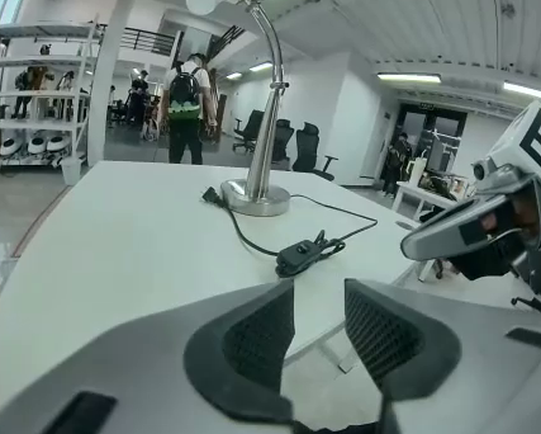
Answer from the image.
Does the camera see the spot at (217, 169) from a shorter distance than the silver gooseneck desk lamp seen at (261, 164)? no
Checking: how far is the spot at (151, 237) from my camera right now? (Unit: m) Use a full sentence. The distance between the lens and the spot at (151, 237) is 0.250 meters.
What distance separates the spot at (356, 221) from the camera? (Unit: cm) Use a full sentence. In camera coordinates, the spot at (356, 221) has a depth of 41.7 centimeters.
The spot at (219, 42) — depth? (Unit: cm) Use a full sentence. The estimated depth of the spot at (219, 42) from the camera is 372.1 centimeters.
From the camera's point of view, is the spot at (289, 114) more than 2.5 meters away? yes
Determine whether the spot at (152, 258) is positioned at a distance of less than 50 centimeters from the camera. yes
